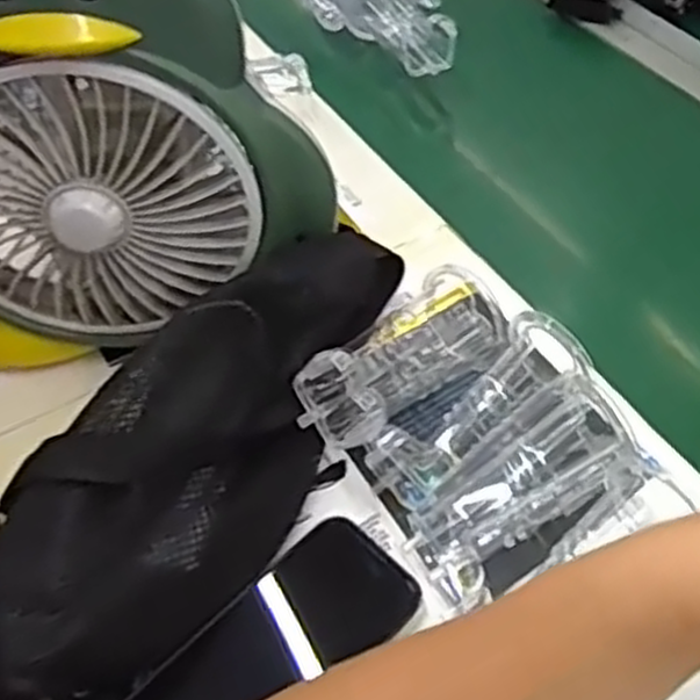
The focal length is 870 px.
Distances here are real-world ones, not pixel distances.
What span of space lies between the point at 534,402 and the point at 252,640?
0.20 meters

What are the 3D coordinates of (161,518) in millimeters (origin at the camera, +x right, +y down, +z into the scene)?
(-86, 76, 478)

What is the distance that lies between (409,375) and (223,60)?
0.21m

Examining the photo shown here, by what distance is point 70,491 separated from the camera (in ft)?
1.54

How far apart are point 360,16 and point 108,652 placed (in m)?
0.63

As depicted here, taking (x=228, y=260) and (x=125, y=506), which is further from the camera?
(x=228, y=260)

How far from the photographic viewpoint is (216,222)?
0.54 meters

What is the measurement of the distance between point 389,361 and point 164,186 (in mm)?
162

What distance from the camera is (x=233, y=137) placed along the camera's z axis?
1.654 ft

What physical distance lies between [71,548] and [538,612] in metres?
0.24

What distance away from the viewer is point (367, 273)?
1.774 ft

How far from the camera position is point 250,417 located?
1.665 feet

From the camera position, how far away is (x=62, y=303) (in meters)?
0.62

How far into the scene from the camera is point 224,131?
49.9cm

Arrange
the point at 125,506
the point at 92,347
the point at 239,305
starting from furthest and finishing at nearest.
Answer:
the point at 92,347
the point at 239,305
the point at 125,506

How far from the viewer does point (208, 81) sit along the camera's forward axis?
48.4 centimetres

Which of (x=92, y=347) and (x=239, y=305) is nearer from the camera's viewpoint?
(x=239, y=305)

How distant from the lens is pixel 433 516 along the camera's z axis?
49.6cm

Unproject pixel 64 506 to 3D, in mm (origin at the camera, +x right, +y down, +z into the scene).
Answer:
(-128, 67, 468)

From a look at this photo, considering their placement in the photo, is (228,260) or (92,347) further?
(92,347)

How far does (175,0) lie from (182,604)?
300mm

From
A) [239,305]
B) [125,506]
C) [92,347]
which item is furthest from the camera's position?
[92,347]

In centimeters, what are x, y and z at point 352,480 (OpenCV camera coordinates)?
(0.5, 7.2, 55.5)
